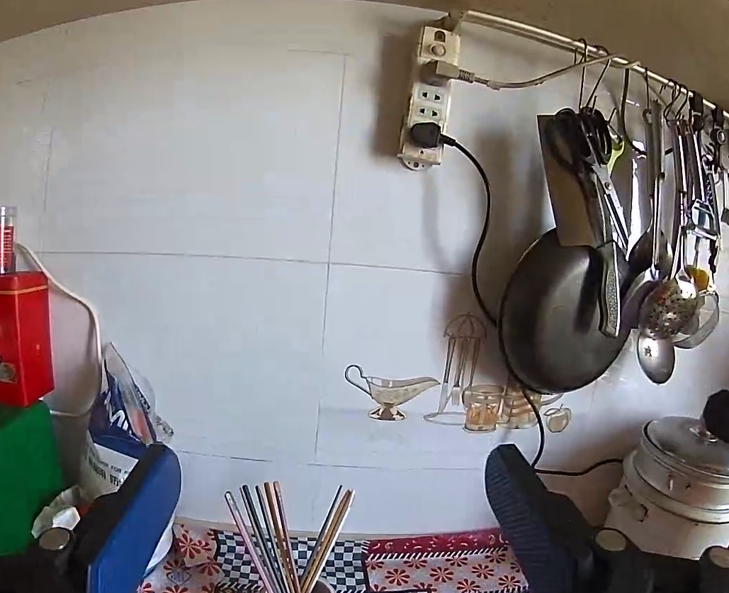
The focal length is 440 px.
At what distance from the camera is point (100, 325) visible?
1.821 feet

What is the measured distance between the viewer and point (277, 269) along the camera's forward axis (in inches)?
22.48

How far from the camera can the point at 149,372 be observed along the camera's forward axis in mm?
572

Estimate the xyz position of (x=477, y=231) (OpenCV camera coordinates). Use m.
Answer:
(0.156, -0.091, 0.587)

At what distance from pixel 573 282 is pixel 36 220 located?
0.773m

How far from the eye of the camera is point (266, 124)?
21.41 inches

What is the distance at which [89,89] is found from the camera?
0.507 m

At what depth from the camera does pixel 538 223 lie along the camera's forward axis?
59.2 centimetres

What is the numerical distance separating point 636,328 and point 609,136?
0.281 m

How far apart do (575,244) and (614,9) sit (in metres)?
0.324

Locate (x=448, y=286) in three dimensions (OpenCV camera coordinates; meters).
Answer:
(0.115, -0.015, 0.594)

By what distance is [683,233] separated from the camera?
20.05 inches

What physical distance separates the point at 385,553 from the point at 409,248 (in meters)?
0.485

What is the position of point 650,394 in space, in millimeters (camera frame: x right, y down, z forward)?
(526, 164, 656)

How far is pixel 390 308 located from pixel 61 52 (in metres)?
0.666

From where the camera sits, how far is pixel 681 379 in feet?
2.167

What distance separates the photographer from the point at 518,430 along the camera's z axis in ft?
2.083

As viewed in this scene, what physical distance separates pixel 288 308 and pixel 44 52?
23.68 inches

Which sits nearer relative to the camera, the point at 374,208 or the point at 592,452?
the point at 374,208

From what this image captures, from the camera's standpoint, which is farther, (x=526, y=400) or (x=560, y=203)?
(x=526, y=400)
